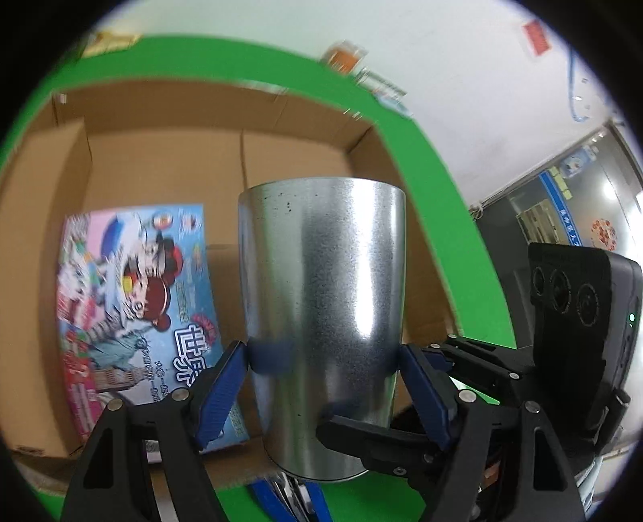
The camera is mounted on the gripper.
1. Scanning the image column by column from right to left, which do you reach first, the shiny metal cup or the colourful cartoon-printed pack?
The shiny metal cup
2. Splitting the picture with one vertical line so the colourful cartoon-printed pack and the shiny metal cup land on different sides, which side gets the shiny metal cup: left or right?
Right
